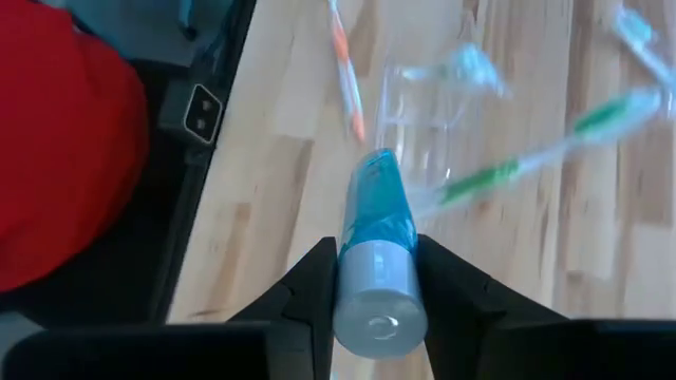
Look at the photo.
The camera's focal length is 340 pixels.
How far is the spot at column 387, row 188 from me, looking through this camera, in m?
0.115 m
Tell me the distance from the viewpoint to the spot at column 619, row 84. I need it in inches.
11.9 in
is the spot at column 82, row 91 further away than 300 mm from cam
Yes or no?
yes
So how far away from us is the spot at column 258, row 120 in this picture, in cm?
33.0 cm
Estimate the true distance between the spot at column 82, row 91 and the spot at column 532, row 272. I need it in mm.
596 mm
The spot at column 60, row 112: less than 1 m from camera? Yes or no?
yes
